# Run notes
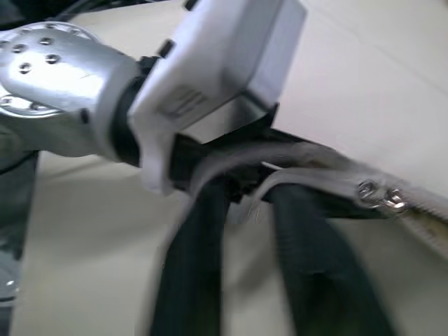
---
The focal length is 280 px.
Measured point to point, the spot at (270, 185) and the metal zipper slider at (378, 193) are 5cm apart.
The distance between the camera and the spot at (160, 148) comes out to 11cm.
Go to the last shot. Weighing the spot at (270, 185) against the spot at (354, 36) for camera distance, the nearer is the spot at (270, 185).
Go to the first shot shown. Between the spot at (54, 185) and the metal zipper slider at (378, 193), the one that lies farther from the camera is the spot at (54, 185).
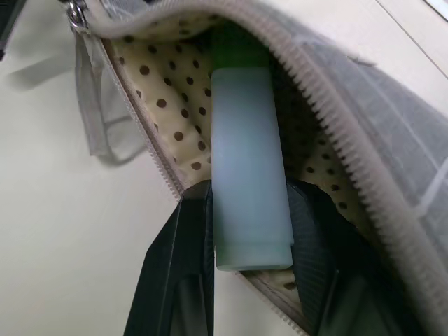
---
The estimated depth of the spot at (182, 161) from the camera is 10cm.
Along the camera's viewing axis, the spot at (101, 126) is 15cm out.
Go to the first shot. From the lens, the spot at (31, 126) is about 13cm away.
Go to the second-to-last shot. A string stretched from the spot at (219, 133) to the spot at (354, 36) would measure 35cm.
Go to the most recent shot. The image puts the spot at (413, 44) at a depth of 24cm.
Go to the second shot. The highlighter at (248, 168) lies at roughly 9cm from the camera.
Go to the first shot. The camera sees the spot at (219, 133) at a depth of 10cm.
